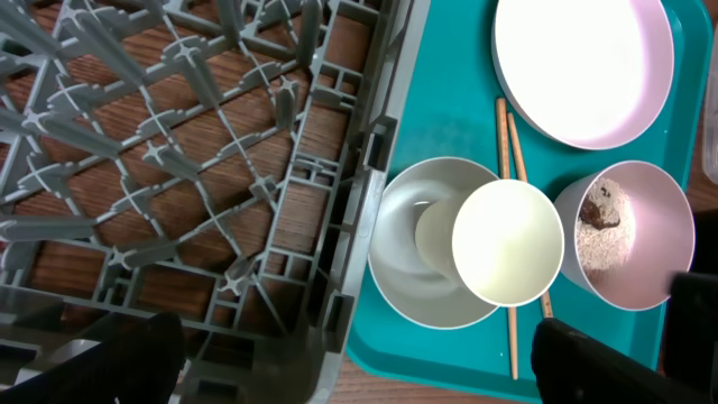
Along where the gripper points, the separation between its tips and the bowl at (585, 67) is 28.9 cm.
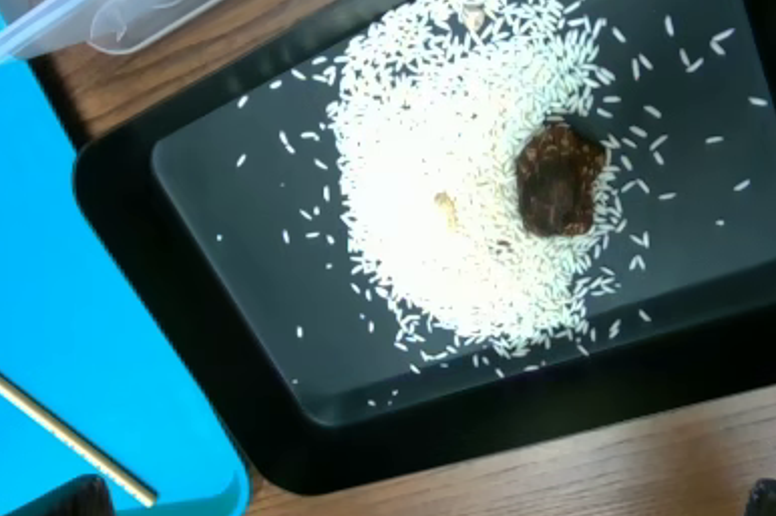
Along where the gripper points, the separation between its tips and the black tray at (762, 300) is 16.7 cm.
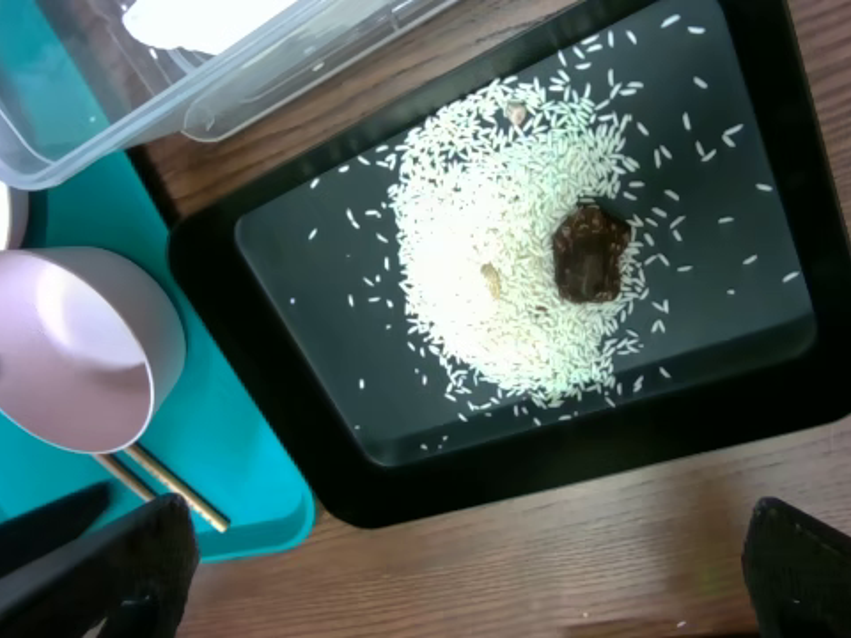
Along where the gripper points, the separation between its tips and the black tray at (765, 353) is 16.5 cm.
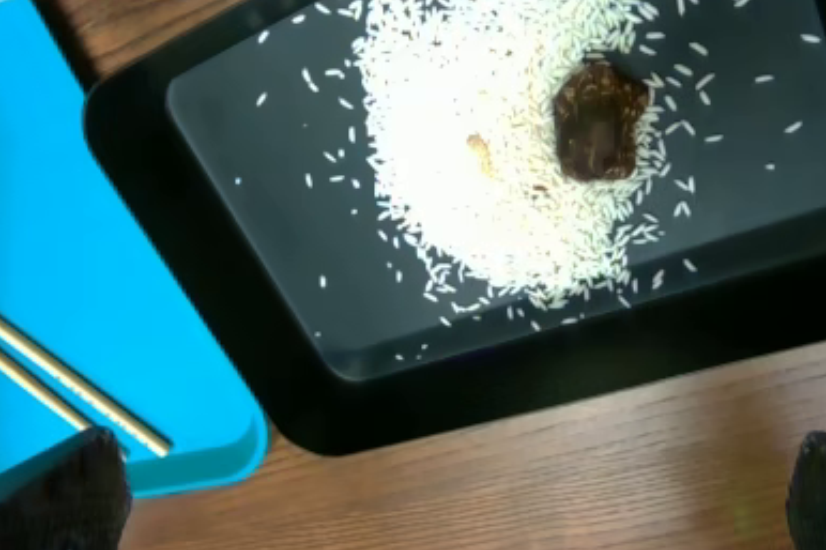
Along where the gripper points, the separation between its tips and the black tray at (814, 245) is 16.6 cm.
